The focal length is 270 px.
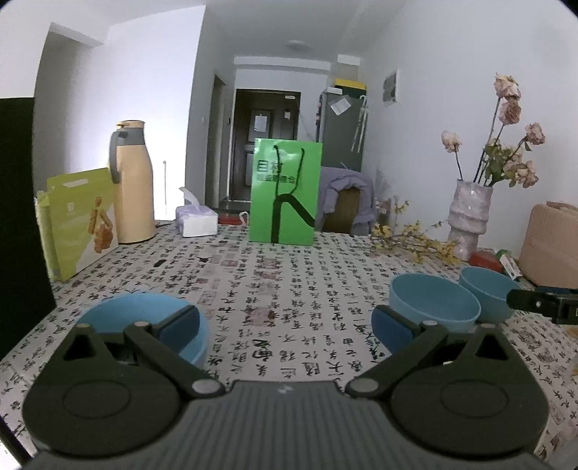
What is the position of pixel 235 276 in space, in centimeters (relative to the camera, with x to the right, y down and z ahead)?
(-10.1, 7.1, 52.8)

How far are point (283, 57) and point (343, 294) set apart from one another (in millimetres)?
4910

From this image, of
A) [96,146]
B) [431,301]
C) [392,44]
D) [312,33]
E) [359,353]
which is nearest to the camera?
[359,353]

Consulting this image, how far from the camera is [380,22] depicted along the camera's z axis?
212.4 centimetres

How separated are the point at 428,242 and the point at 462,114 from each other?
40.29 inches

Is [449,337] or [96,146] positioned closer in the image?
[449,337]

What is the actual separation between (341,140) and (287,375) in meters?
3.262

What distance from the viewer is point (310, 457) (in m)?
0.037

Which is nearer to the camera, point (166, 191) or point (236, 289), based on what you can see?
point (236, 289)

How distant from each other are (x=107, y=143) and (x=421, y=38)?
11.400ft

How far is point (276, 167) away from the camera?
681 millimetres

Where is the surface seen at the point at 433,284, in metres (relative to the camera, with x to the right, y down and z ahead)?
(0.256, 0.076, 0.417)

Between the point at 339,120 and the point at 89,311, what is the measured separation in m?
3.358

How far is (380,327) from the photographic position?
0.391 feet

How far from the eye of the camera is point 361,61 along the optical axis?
10.554 feet

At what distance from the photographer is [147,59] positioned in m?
2.318

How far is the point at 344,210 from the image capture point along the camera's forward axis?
137.8 centimetres

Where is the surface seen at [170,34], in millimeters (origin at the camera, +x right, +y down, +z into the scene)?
(-1340, -2396, 2232)

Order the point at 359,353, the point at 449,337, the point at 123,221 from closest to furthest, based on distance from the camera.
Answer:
the point at 449,337
the point at 359,353
the point at 123,221

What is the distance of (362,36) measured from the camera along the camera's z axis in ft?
8.627

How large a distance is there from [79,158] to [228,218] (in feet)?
8.854

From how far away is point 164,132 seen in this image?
2627 mm
